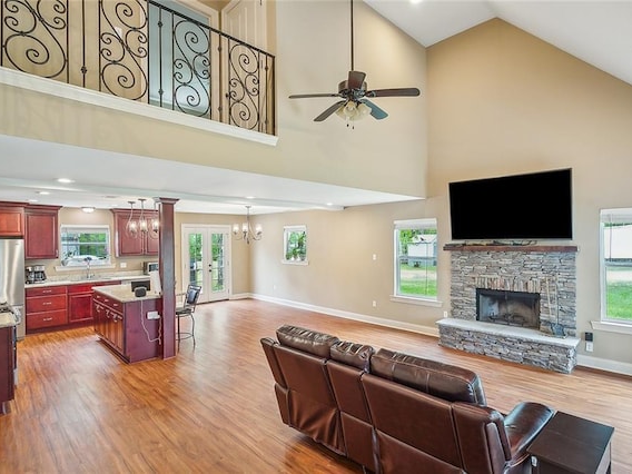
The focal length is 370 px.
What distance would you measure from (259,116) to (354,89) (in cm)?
127

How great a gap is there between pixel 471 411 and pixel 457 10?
6.05 metres

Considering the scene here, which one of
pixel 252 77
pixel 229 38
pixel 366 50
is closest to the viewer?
pixel 229 38

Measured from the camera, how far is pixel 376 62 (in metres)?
5.66

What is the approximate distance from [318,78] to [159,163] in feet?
7.81

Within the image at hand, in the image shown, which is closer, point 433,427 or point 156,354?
point 433,427

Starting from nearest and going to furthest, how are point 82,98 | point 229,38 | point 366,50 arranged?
point 82,98 → point 229,38 → point 366,50

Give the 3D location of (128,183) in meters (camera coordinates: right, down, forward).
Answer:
(-2.41, -0.69, 4.78)

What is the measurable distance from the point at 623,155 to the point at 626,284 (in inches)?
66.4

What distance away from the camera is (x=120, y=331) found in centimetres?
553

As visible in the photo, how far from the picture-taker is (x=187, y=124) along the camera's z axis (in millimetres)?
3467

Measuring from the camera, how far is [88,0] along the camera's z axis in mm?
4078

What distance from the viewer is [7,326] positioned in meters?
3.99

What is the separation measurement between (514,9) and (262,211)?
23.4ft

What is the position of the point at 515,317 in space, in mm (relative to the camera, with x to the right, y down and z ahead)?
(3172, 1279, 5696)

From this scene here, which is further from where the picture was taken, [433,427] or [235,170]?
[235,170]

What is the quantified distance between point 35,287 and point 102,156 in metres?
5.44

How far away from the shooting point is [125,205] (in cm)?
792

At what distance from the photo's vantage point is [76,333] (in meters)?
7.25

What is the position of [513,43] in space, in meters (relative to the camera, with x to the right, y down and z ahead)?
(3.08, -3.01, 5.59)

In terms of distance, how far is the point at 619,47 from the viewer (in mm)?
3582

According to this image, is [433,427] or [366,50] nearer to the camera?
[433,427]

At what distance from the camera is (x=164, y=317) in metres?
5.64
